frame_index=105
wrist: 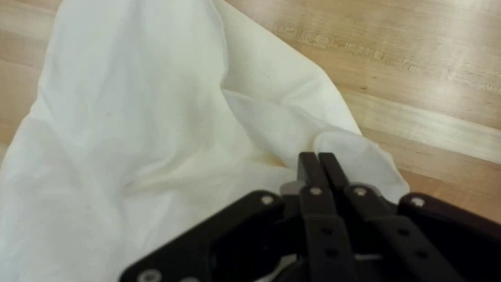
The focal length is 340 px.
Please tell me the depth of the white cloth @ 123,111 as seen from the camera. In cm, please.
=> 28.7 cm.
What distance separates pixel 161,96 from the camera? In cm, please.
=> 28.1 cm.
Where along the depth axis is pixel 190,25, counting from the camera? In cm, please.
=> 26.5 cm.
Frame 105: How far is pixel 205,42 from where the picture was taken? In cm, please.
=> 26.6 cm.
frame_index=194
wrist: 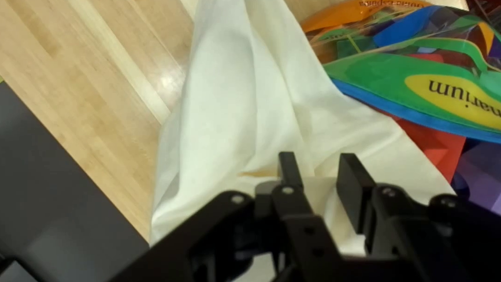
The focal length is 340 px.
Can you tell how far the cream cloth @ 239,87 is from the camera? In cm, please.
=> 18.5 cm.
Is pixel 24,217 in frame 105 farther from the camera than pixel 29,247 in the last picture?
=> No.
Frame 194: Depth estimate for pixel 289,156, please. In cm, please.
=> 15.8 cm.
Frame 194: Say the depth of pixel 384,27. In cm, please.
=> 30.0 cm.
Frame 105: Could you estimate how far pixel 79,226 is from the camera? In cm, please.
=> 29.7 cm.
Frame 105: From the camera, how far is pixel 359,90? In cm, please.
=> 27.3 cm.
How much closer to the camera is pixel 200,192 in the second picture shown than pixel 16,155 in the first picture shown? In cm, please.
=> 11.3 cm.
